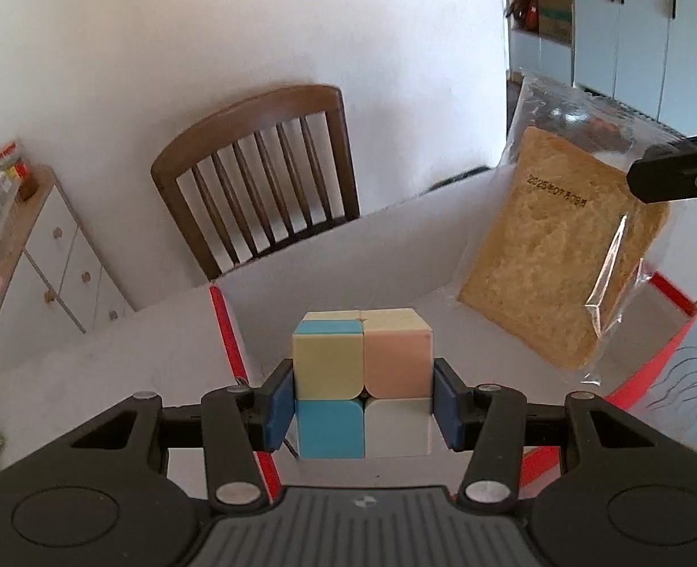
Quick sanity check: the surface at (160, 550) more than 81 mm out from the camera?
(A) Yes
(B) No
B

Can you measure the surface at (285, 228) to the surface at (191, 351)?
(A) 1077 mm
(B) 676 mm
B

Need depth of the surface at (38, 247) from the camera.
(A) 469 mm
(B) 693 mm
B

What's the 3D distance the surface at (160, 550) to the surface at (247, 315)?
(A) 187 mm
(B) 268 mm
B

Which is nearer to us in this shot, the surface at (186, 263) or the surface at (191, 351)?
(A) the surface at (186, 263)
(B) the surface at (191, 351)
B

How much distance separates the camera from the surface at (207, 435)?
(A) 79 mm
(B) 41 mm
A

